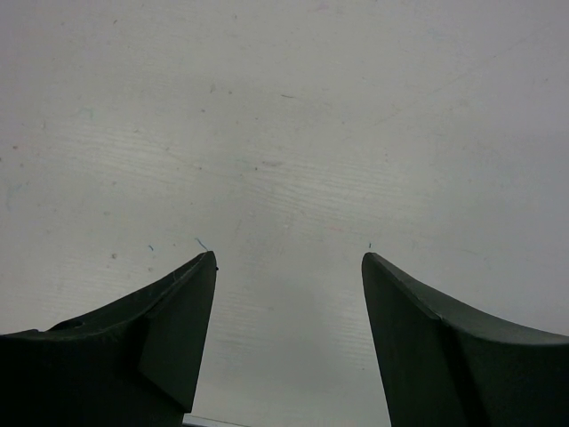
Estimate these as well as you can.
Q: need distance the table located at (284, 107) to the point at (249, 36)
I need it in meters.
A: roughly 0.067 m
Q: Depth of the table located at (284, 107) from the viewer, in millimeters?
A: Close to 291 mm.
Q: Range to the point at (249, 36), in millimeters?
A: Somewhere near 292 mm.
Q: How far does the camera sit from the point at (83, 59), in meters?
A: That's 0.290 m.
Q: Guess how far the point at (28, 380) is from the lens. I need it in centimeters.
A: I'd say 4.9 cm.
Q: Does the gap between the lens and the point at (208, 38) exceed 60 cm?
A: no
